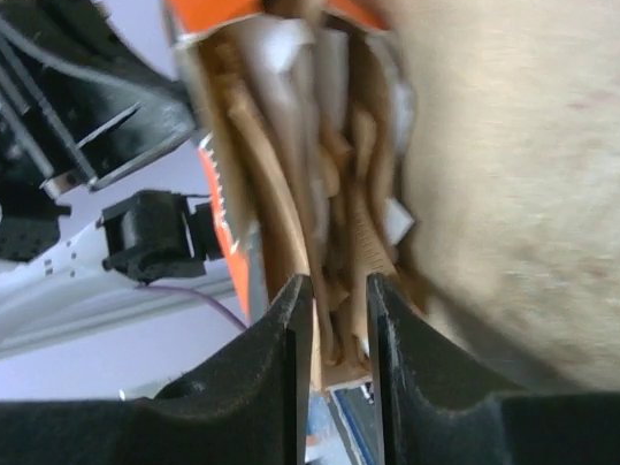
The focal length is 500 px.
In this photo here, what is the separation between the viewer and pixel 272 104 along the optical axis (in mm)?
131

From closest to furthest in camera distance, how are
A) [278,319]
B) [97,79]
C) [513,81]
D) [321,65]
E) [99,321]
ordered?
[513,81]
[278,319]
[321,65]
[97,79]
[99,321]

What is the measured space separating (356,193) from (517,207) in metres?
0.060

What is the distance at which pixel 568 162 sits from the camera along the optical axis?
0.272 ft

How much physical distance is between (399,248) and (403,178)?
1.06 inches

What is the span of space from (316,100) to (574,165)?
0.246 ft

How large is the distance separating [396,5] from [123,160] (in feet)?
0.601

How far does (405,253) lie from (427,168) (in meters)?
0.039

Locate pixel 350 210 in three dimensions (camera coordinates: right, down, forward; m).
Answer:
(0.012, -0.007, 0.153)

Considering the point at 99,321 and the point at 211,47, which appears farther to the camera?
the point at 99,321

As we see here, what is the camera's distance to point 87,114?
0.268m

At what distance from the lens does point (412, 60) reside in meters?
0.134

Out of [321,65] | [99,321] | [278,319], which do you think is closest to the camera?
[278,319]

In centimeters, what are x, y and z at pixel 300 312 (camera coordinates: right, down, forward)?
(-0.2, 1.9, 11.9)

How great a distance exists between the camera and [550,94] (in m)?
0.084

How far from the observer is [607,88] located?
0.235 ft

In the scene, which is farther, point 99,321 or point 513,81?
point 99,321

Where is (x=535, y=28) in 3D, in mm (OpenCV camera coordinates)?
(39, -35, 85)

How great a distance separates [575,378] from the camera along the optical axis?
3.60 inches

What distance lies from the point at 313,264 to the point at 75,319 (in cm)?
73.5

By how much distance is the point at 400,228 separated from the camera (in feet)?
0.503

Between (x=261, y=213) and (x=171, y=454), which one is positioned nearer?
(x=171, y=454)

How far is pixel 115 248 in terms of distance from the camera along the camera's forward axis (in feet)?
1.623
